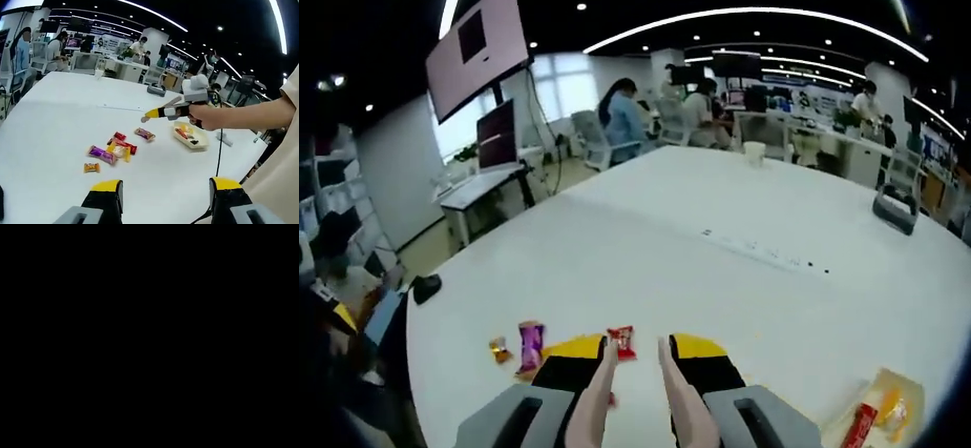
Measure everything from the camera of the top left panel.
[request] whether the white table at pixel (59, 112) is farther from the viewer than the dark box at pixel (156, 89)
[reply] no
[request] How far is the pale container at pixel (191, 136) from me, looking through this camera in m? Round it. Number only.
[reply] 0.60
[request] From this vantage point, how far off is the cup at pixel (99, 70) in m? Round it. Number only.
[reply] 0.91
